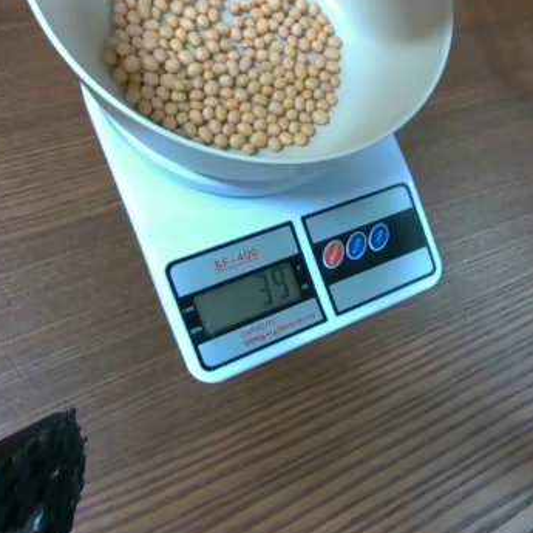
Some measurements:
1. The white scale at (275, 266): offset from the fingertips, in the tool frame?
2.6 cm left, then 4.0 cm down, then 15.9 cm forward
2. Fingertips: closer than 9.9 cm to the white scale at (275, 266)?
no
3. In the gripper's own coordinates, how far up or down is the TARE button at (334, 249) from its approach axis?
3.7 cm down
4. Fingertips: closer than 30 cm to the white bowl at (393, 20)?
yes
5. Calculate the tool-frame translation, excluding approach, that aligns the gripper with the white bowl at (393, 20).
3.2 cm right, then 7.3 cm up
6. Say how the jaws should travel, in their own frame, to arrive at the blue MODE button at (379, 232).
2.9 cm right, then 3.3 cm down, then 18.7 cm forward
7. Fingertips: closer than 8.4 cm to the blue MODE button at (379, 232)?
no
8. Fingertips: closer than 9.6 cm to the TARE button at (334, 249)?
no
